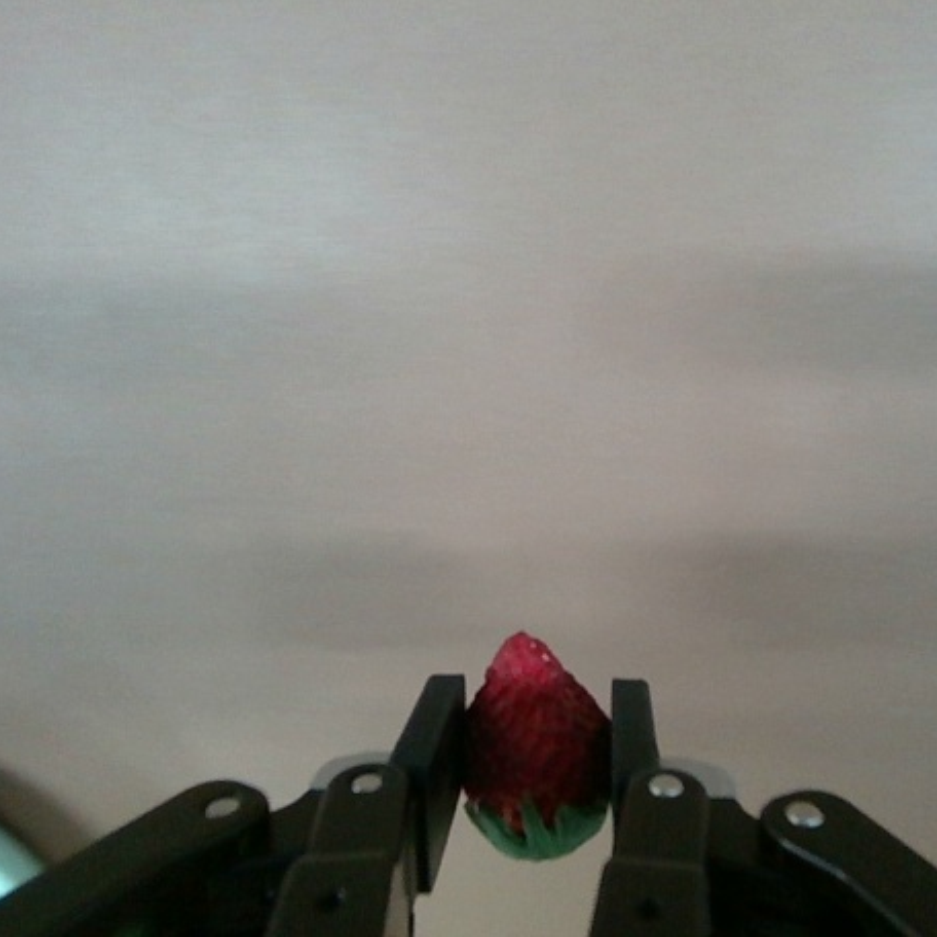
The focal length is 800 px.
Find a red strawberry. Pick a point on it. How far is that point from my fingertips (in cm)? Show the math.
Where the fingertips would meet: pixel (535, 753), depth ≈ 16.4 cm
Red strawberry: pixel (537, 744), depth ≈ 14.0 cm
Ahead = object depth - fingertip depth = 14.0 - 16.4 = -2.4 cm
Right of the fingertips ≈ 0.2 cm
Down from the fingertips ≈ -1.1 cm
Total distance = √(ahead² + right² + down²) = √((-2.4)² + 0.2² + (-1.1)²) = 2.6 cm
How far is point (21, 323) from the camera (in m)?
0.242
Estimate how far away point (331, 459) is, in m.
0.247
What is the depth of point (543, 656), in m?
0.151
